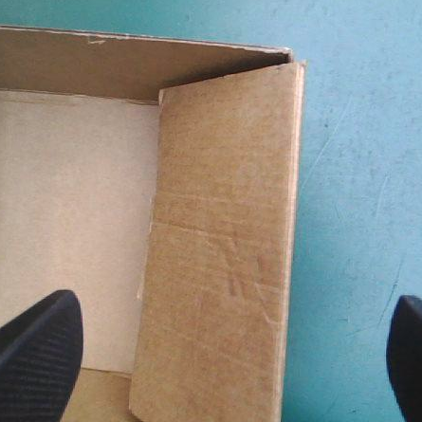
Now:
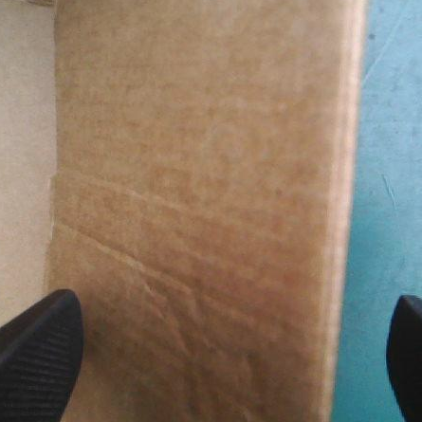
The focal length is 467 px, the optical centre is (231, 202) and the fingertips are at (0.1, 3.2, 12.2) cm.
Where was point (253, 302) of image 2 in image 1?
[259, 235]
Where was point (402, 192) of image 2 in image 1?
[347, 216]
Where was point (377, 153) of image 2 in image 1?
[331, 193]
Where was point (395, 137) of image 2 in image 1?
[341, 184]
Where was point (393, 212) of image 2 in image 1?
[341, 229]
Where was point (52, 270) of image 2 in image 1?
[150, 248]
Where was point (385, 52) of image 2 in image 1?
[334, 134]
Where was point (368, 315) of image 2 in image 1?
[328, 294]
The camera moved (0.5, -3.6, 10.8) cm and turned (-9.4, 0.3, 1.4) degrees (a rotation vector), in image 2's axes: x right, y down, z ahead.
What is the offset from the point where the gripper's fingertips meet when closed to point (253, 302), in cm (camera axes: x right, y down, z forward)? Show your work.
In image 1: (259, 235)
Lens distortion: small
With the camera's turn undone = (259, 235) rotated by (9.4, -0.3, -1.4) degrees = (256, 158)
Disparity in y = 158 − 302 = -144 px
Pixels from centre = 158 − 202 = -44 px
Depth = (focal length × move down − pixels from centre × move ahead) ÷ disparity = (467 × (-3.6) − (-44) × 10.8) ÷ (-144) = (-1681.2 − (-475.2)) ÷ (-144) = -1206 ÷ (-144) = 8.4 cm
Right of the camera = (x − centre x) × depth ÷ focal length = (253 − 231) × 8.4 ÷ 467 = 0.4 cm
Down from the camera = (y − centre y) × depth ÷ focal length = (302 − 202) × 8.4 ÷ 467 = 1.8 cm
Offset = (right, down, depth) − fingertips = (0.4, 1.8, 8.4) − (0.1, 3.2, 12.2) = (0.3, -1.4, -3.8) cm
Between the fingers? no
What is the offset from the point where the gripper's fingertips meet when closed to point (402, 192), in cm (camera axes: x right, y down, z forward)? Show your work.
In image 1: (347, 216)
Lens distortion: small
With the camera's turn undone = (347, 216) rotated by (9.4, -0.3, -1.4) degrees = (345, 136)
Disparity in x = 345 − 402 = -57 px
Pixels from centre = 345 − 231 = 114 px
Depth = (focal length × move right − pixels from centre × move ahead) ÷ disparity = (467 × 0.5 − 114 × 10.8) ÷ (-57) = (233.5 − 1231.2) ÷ (-57) = -997.7 ÷ (-57) = 17.5 cm
Right of the camera = (x − centre x) × depth ÷ focal length = (402 − 231) × 17.5 ÷ 467 = 6.4 cm
Down from the camera = (y − centre y) × depth ÷ focal length = (192 − 202) × 17.5 ÷ 467 = -0.4 cm
Offset = (right, down, depth) − fingertips = (6.4, -0.4, 17.5) − (0.1, 3.2, 12.2) = (6.3, -3.6, 5.3) cm
Between the fingers? no
